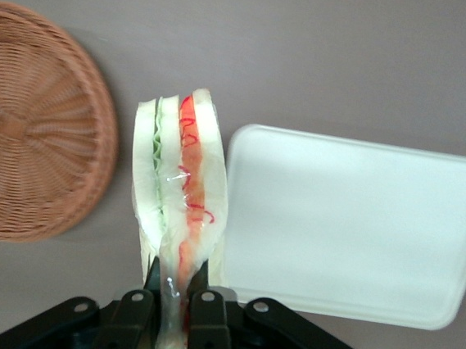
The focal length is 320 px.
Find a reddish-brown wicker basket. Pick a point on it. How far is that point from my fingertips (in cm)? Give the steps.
Where the fingertips would meet: at (182, 271), depth: about 16.3 cm
Reddish-brown wicker basket: at (29, 124), depth: about 42.2 cm
Forward = object depth - fingertip depth = 42.2 - 16.3 = 25.9 cm
Right of the fingertips: about -22.3 cm
Down from the fingertips: about -11.3 cm
Total distance = sqrt(forward^2 + right^2 + down^2) = sqrt(25.9^2 + (-22.3)^2 + (-11.3)^2) = 36.0 cm
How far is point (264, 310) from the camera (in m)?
0.106
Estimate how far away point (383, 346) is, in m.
0.502
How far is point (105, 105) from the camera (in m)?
0.370
